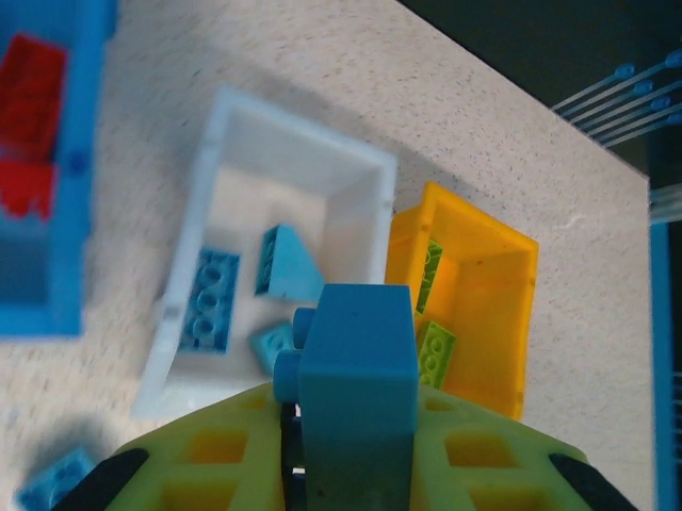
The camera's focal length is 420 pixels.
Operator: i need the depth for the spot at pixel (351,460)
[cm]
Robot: 6.7 cm or so.
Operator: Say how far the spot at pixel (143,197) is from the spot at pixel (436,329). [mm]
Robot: Roughly 246 mm in a straight line.
